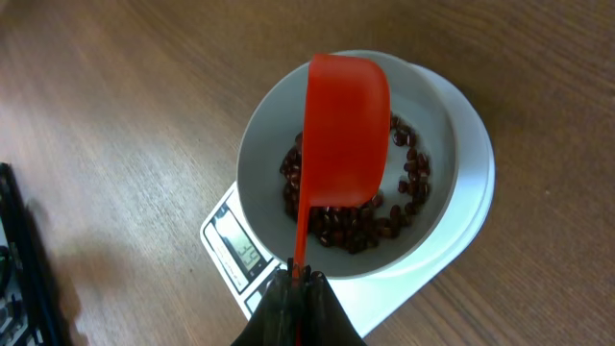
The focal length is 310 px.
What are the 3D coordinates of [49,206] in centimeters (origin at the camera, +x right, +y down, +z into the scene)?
(-35.1, 4.7, 42.5)

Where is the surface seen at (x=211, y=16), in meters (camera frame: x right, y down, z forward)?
(-0.108, -0.181, 0.360)

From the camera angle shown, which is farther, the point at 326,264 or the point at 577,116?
the point at 577,116

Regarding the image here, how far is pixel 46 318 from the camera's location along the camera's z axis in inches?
14.09

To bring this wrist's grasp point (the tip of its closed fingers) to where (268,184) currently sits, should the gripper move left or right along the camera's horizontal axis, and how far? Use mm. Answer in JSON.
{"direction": "left", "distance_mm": 23}

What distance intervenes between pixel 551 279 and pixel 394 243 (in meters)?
0.099

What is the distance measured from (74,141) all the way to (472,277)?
1.637ft

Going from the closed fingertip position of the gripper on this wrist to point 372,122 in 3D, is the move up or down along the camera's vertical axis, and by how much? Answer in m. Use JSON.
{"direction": "up", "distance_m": 0.052}

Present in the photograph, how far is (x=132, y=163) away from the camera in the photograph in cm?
36.6

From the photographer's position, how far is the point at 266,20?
0.322 m

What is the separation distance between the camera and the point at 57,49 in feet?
1.682

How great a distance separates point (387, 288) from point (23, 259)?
0.459 metres

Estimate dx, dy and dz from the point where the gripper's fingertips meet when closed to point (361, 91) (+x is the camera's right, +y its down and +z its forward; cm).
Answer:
(1.9, -6.2, 1.0)

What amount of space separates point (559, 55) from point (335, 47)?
6.42 inches

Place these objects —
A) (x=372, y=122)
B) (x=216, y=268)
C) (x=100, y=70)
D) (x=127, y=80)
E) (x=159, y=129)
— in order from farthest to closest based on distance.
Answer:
1. (x=100, y=70)
2. (x=127, y=80)
3. (x=159, y=129)
4. (x=216, y=268)
5. (x=372, y=122)

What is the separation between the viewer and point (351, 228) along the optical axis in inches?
7.38

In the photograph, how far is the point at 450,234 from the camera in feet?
0.573

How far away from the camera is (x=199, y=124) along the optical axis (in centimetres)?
33.1

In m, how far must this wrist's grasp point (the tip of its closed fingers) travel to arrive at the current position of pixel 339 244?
0.097

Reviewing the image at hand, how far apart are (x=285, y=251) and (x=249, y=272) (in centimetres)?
9.2

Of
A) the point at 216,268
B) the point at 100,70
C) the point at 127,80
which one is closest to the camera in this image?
the point at 216,268

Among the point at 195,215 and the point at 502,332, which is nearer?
the point at 502,332

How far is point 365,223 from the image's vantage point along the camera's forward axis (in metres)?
0.185

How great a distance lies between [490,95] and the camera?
217 millimetres

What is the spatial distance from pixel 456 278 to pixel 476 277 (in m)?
0.011

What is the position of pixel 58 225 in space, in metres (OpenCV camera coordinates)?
(-0.324, 0.070, 0.406)
